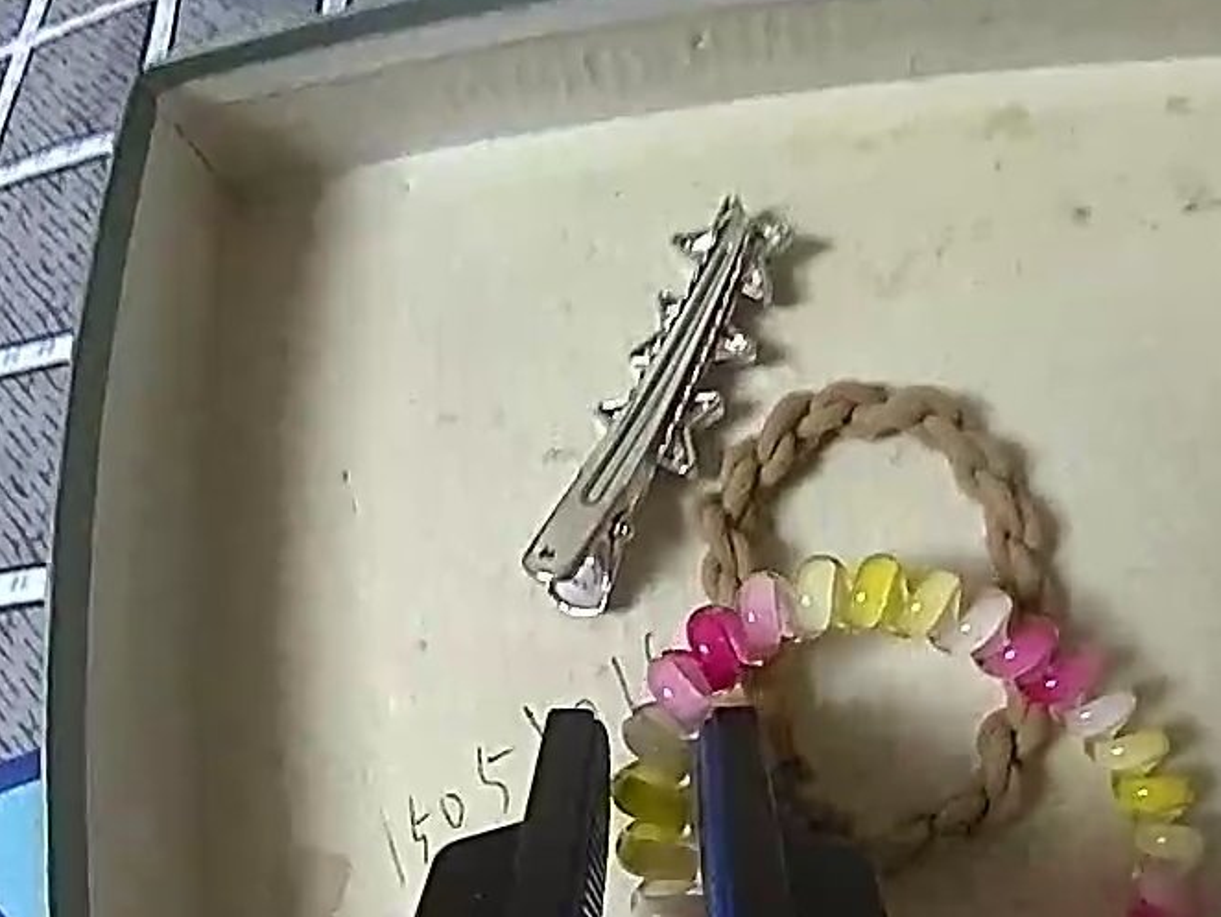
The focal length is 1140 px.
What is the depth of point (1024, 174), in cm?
16.5
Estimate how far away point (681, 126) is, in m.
0.17
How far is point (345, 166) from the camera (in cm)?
17.9
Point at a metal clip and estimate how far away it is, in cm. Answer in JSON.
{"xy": [650, 434], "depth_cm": 14.6}
